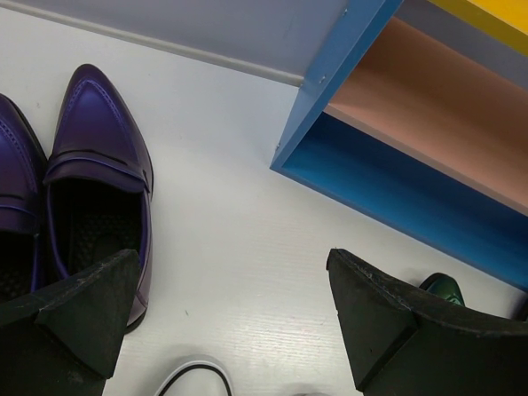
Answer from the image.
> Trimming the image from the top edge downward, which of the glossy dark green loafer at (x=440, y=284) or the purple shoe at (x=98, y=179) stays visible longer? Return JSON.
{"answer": "the glossy dark green loafer"}
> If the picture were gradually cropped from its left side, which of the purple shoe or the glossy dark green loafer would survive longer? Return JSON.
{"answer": "the glossy dark green loafer"}
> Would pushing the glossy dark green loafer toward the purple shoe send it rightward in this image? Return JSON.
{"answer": "no"}
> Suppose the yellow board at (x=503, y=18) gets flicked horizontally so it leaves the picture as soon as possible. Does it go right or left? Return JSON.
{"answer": "right"}
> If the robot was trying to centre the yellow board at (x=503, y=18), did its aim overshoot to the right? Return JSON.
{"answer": "no"}
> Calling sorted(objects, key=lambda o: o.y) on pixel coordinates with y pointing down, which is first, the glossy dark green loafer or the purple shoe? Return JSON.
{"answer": "the purple shoe"}
